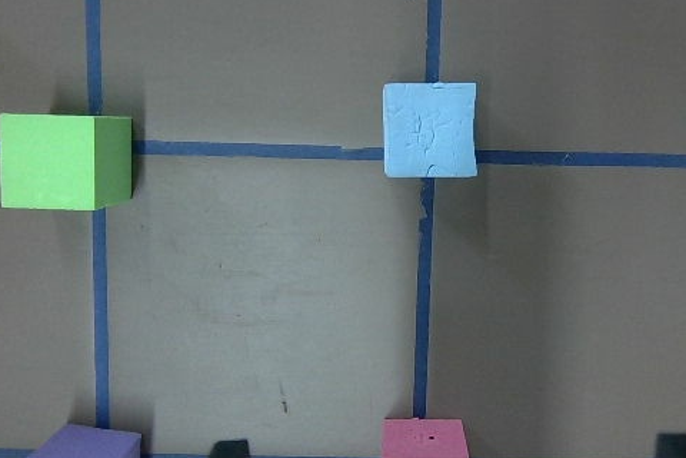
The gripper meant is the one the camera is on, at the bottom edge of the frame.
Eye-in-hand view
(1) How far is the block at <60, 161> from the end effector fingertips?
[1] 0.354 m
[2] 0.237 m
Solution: [1]
